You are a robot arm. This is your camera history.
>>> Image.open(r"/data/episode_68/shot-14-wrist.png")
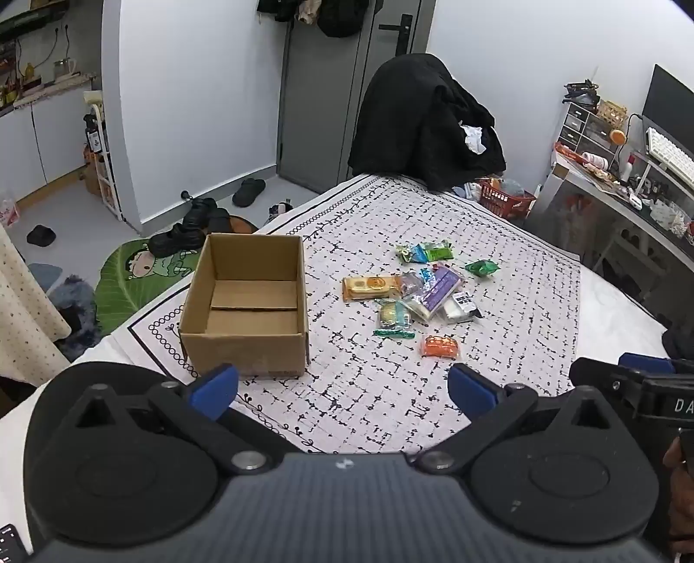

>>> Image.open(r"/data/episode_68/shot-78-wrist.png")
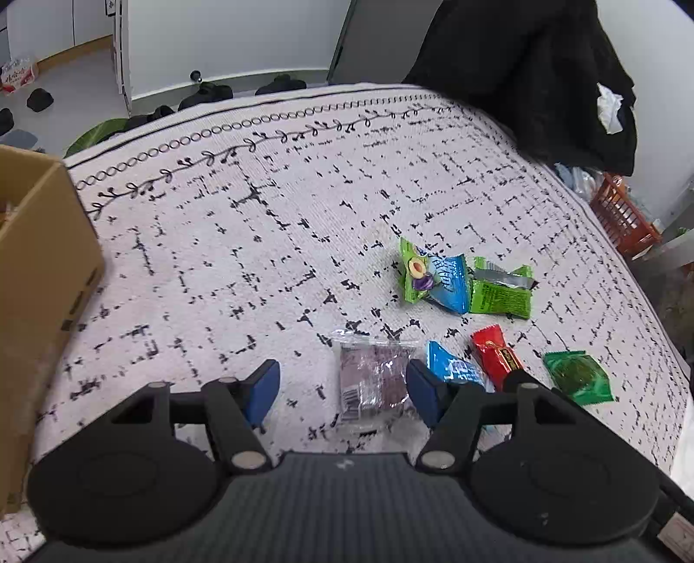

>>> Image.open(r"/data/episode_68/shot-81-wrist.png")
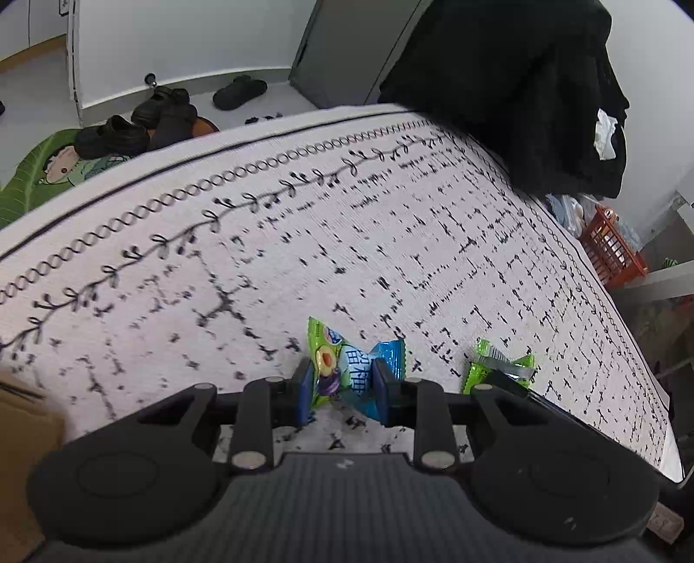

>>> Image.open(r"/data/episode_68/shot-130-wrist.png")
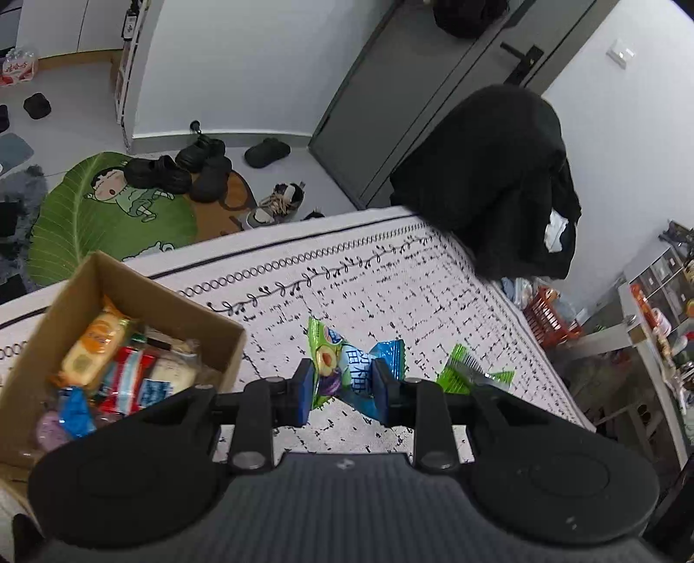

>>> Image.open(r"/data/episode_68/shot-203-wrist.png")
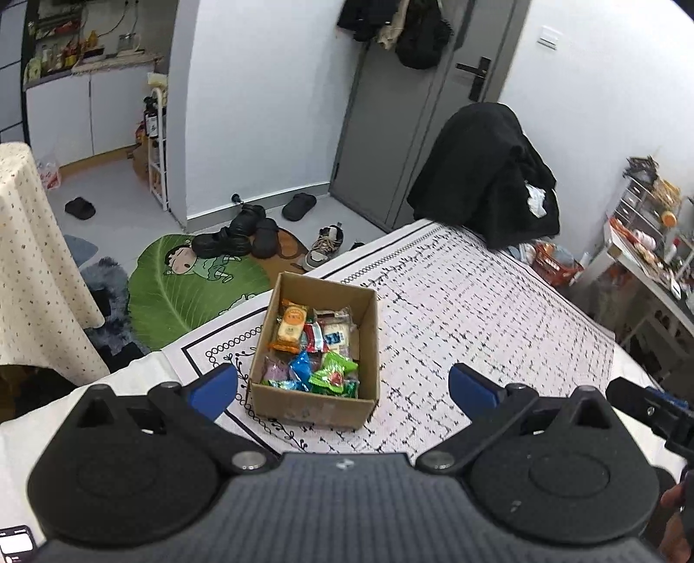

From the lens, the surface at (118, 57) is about 138 cm away.
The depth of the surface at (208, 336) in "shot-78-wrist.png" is 18 cm.
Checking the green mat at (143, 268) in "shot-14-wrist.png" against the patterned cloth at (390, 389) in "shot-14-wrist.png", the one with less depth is the patterned cloth.
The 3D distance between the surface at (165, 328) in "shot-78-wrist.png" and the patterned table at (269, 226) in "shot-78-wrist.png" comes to 10 cm.
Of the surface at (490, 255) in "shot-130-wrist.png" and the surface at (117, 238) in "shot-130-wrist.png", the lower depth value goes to the surface at (490, 255) in "shot-130-wrist.png".
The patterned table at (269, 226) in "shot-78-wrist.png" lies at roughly 22 cm from the camera.
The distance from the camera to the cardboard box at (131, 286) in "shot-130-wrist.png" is 22 cm.
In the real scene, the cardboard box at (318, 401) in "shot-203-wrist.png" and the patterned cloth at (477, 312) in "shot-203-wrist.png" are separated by 43 cm, point to point.
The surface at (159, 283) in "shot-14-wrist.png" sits 108 cm from the camera.
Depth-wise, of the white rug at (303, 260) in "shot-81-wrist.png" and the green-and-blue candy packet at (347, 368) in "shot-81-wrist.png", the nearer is the green-and-blue candy packet.
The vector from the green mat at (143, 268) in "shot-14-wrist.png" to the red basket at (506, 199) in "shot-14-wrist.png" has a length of 131 cm.
